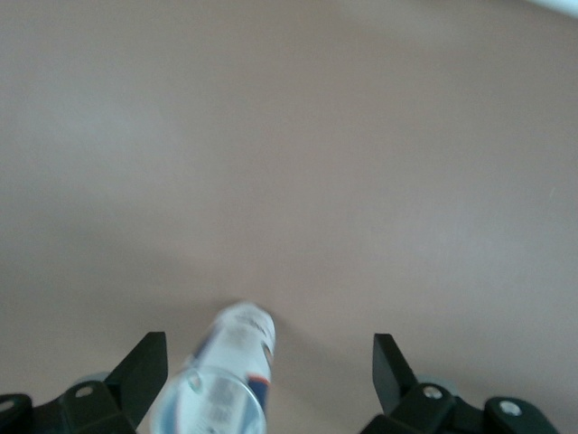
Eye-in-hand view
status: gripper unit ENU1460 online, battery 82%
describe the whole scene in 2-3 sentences The view is mostly a plain, greyish-beige surface with soft reflections and shadows. A whitish cylindrical container with dark blue and orange markings sits near the bottom, slightly out of focus. Black gripper fingers with visible screws come in at the lower left and lower right.
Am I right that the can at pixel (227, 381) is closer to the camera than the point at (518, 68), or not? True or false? True
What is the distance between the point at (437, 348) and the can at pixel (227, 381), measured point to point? It's about 30.6 cm.
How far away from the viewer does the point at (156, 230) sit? Maybe 44.3 cm.
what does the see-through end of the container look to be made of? Clear plastic, by the look of it
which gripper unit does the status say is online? The gripper unit online is ENU1460.
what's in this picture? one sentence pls A blurry cylindrical container with a clear end lies on a plain greyish-beige surface, near two black gripper fingers.
